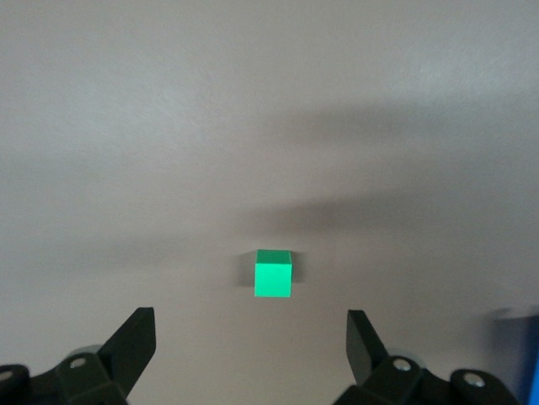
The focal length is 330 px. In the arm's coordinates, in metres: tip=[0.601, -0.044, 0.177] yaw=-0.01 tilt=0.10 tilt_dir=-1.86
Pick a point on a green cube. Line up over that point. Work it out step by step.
Green cube: pixel (274, 263)
Where the gripper would land: (266, 235)
Offset right in the picture ~ 0.008 m
Offset up in the picture ~ -0.018 m
Picture right, in the arm's axes = (cos(yaw), sin(yaw)) = (cos(-0.01), sin(-0.01)) = (1.000, -0.010)
Picture up, in the arm's axes = (-sin(yaw), cos(yaw)) = (0.010, 1.000)
Move = offset right * picture right + offset up * picture up = 0.008 * (1.000, -0.010) + (-0.018) * (0.010, 1.000) = (0.008, -0.018) m
Target = tip + move = (0.601, -0.044) + (0.008, -0.018) = (0.609, -0.062) m
Distance to move = sqrt(0.008**2 + (-0.018)**2) = 0.01970 m
Lined up already (within 0.02 m)? 0.01970 < 0.02, so yes
